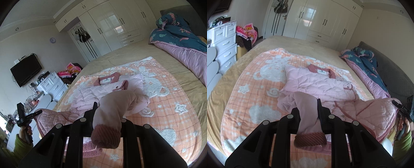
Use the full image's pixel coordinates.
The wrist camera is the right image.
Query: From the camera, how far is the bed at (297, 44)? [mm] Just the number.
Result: 1169
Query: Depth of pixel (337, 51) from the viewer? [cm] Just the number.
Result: 180.6
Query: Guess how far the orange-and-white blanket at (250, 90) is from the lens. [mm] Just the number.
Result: 305
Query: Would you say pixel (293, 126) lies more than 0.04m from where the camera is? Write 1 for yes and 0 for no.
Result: 1
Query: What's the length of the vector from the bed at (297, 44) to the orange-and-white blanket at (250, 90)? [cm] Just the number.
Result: 108.9
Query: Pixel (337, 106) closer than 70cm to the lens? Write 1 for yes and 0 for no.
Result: 1
